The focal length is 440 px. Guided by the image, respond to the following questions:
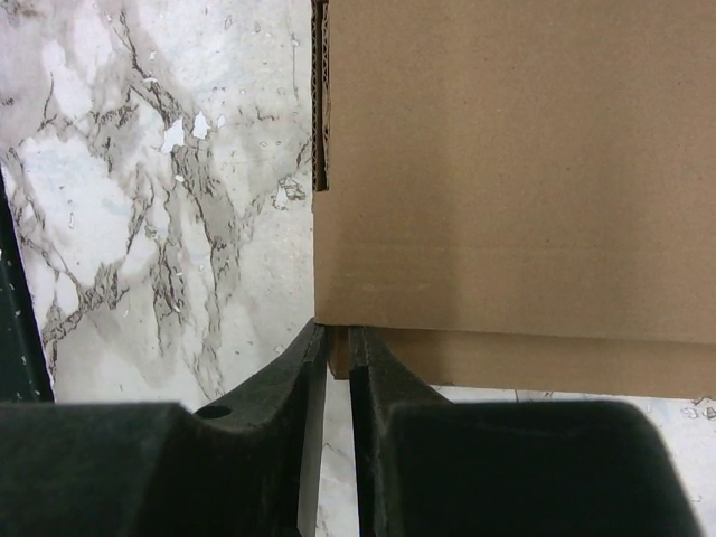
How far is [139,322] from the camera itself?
177 millimetres

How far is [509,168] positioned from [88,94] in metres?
0.148

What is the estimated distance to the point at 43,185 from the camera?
0.168m

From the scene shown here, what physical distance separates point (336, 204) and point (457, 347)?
6.2 centimetres

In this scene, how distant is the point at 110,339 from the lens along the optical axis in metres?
0.181

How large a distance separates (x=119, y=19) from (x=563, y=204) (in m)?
0.157

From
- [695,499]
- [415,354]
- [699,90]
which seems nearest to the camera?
[699,90]

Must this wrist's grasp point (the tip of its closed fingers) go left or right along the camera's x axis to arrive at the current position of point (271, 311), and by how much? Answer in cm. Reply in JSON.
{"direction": "left", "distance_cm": 2.7}

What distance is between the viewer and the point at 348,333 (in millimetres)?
134

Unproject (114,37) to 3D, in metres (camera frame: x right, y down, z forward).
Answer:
(-0.086, -0.081, 0.152)

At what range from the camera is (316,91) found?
14.7 cm

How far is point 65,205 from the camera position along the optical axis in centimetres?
16.9

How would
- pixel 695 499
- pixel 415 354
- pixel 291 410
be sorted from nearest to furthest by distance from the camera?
1. pixel 291 410
2. pixel 415 354
3. pixel 695 499

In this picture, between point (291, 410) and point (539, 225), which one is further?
point (539, 225)

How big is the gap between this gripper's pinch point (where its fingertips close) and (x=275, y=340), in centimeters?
3.6

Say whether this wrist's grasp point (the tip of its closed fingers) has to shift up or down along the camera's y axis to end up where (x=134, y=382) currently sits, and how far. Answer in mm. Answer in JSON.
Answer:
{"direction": "down", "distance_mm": 29}

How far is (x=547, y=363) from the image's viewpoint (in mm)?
143

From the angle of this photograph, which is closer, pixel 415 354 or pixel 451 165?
pixel 451 165

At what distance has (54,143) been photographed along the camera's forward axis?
16.3 cm

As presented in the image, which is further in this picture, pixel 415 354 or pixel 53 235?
pixel 53 235

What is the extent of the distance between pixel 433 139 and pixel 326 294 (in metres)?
0.054

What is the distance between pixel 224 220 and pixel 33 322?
98 mm

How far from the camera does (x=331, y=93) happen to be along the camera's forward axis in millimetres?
124

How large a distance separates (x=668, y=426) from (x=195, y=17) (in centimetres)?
22.4

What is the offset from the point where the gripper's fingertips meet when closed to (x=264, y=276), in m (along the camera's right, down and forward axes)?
(-0.029, -0.016, 0.017)

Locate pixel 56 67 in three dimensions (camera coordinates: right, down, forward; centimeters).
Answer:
(-10.9, -7.3, 15.7)

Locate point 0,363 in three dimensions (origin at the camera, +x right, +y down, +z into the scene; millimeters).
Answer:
(-156, 40, 189)
